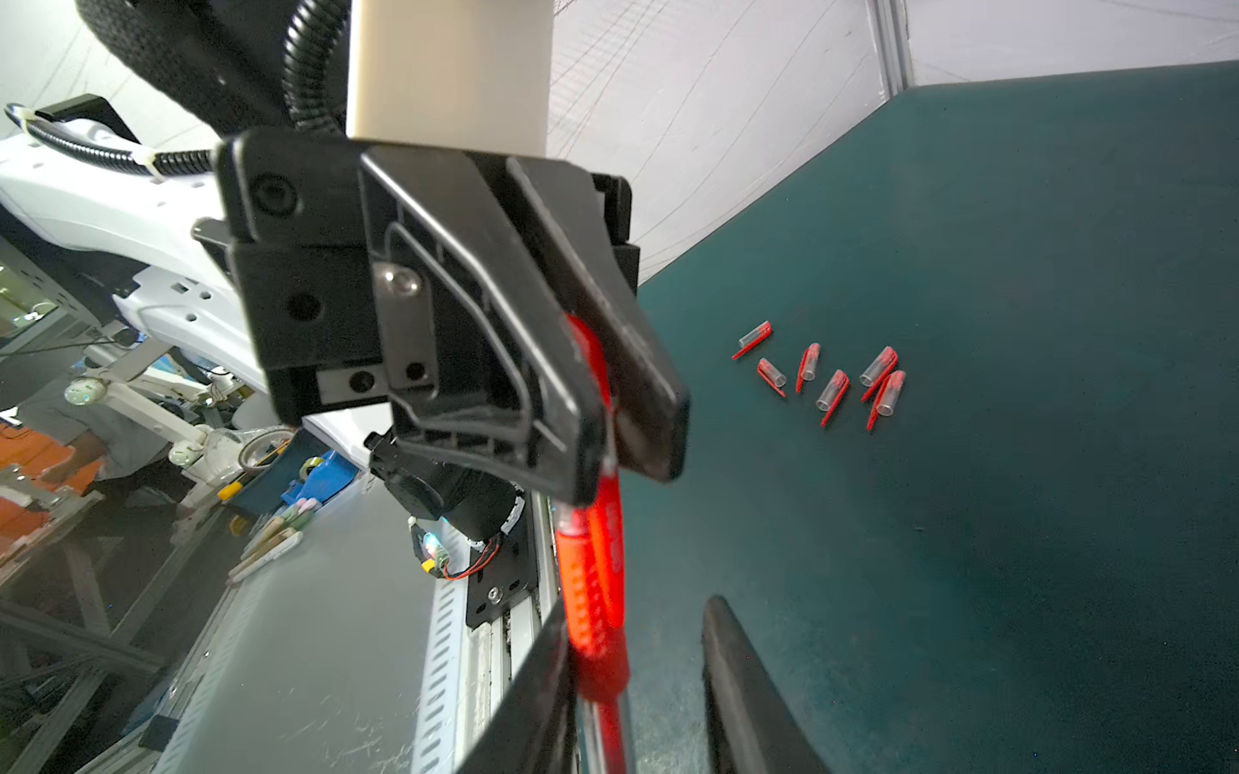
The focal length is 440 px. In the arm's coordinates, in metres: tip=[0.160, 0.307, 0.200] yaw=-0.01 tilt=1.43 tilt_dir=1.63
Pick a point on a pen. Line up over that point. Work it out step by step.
Pen: pixel (583, 603)
Spot straight below the gripper: (636, 625)
Offset right in the picture ≈ 0.001 m
Offset up in the picture ≈ -0.007 m, ignoring height (the point only appears above the landing spot because of the viewpoint)
Picture right, in the arm's axes = (cos(yaw), sin(yaw)) = (cos(-0.01), sin(-0.01)) = (1.000, -0.010)
Picture up, in the arm's axes = (-sin(yaw), cos(yaw)) = (0.010, 1.000)
Move = offset right × picture right + offset up × picture up = 0.001 × (1.000, -0.010) + (-0.007) × (0.010, 1.000) = (0.001, -0.007) m
Goal = tip + move = (0.160, 0.307) + (0.001, -0.007) = (0.161, 0.300) m
Length of the move = √(0.001² + (-0.007)²) = 0.007 m
Lined up to begin with (within 0.02 m)? 0.007 < 0.02, so yes
